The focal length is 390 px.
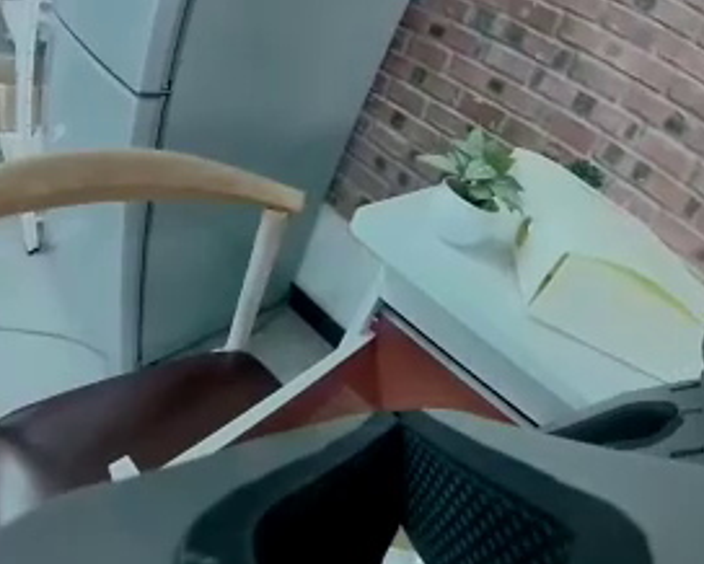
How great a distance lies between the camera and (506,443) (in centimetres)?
9.1

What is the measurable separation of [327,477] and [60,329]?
3.574ft

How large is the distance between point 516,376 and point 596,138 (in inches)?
23.70

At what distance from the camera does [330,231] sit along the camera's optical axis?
1104 millimetres

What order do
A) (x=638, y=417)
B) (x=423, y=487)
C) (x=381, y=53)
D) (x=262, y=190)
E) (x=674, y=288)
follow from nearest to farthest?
(x=423, y=487), (x=638, y=417), (x=674, y=288), (x=262, y=190), (x=381, y=53)

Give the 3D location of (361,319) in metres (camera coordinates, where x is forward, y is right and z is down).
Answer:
(0.418, 0.009, 0.040)

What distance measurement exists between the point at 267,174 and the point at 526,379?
659 mm

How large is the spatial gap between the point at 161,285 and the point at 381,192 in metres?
0.578

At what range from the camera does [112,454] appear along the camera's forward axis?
1.303 feet

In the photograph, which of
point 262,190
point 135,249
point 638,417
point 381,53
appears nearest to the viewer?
point 638,417

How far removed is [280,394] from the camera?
1.124 feet

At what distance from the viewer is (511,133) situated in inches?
29.63

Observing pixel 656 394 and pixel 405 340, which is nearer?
pixel 656 394

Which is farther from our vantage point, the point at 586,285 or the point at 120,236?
the point at 120,236

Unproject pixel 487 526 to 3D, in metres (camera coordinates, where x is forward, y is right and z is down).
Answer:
(0.076, 0.028, 0.053)

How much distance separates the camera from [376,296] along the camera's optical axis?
39.3 centimetres

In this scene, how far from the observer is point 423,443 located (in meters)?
0.099

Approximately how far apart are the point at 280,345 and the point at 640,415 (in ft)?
3.488

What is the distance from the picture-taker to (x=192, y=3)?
421 mm

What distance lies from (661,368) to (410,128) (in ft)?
2.565

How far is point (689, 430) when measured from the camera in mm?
127

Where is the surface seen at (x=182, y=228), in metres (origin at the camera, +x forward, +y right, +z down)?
(0.703, -0.318, -0.093)

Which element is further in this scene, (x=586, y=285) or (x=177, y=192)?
(x=177, y=192)
